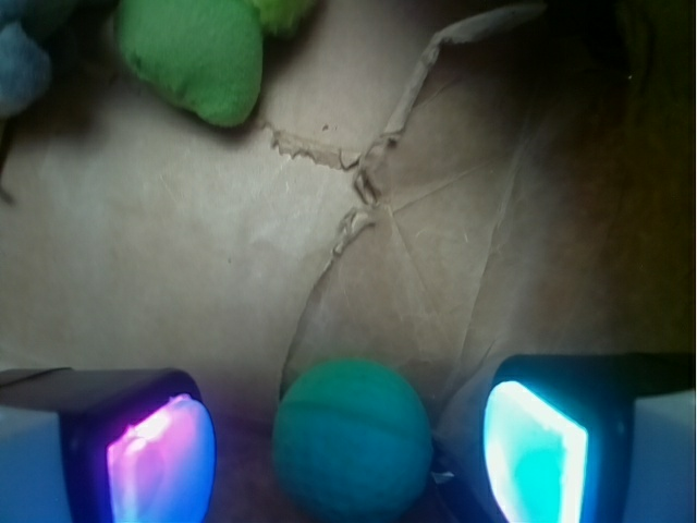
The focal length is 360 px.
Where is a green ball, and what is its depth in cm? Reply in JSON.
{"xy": [352, 429], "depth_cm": 7.9}
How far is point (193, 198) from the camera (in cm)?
10.7
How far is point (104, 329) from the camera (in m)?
0.10
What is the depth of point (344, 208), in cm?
11.3
